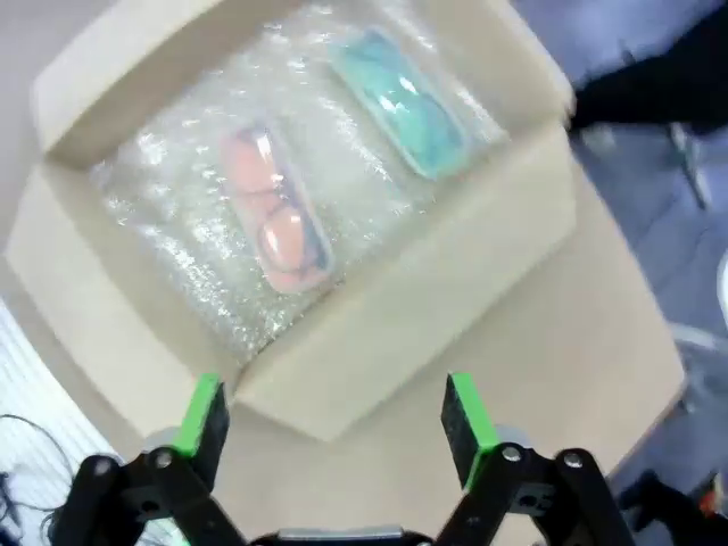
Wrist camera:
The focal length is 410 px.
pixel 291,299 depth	14.5 in
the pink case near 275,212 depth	14.3 in
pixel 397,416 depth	15.9 in
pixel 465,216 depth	11.7 in
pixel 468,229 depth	12.0 in
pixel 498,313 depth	16.0 in
